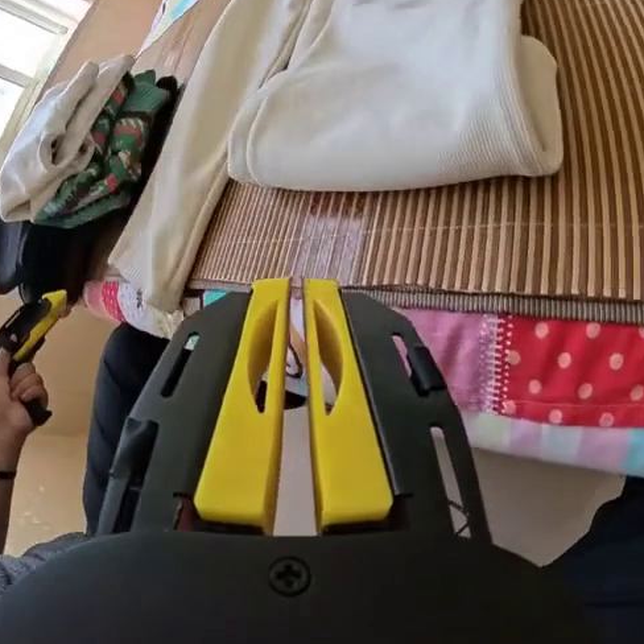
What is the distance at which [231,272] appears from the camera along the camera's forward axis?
0.36m

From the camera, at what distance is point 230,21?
0.43 m

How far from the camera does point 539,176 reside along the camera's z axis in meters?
0.20

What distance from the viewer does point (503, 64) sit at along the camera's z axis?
0.538 ft

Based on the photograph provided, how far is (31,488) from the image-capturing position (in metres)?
1.04

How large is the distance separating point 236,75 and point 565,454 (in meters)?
0.54

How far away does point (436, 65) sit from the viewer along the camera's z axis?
21.0 centimetres

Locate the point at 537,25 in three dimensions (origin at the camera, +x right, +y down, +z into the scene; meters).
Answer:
(0.173, -0.221, 0.200)

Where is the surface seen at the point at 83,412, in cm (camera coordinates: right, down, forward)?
(-118.5, 47.7, 160.0)

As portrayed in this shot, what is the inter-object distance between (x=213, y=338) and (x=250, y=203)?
0.31m

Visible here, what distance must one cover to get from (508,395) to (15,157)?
785mm

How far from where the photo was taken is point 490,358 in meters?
0.21

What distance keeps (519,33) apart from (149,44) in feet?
4.40

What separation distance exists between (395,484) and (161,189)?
54.6cm

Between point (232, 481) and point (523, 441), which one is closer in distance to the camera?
point (232, 481)

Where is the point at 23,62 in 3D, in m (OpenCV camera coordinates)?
(-1.470, -1.266, 1.157)

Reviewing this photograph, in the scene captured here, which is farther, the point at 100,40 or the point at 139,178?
the point at 100,40

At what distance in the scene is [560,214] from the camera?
0.19 metres

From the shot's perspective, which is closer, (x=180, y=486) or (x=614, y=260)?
(x=180, y=486)

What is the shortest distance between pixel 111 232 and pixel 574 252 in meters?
0.78

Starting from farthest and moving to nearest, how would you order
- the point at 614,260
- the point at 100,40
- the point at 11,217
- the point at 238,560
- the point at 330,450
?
the point at 100,40 > the point at 11,217 > the point at 614,260 > the point at 330,450 > the point at 238,560

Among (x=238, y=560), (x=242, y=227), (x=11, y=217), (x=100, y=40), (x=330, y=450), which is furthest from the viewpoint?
(x=100, y=40)

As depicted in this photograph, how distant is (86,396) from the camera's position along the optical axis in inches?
63.06
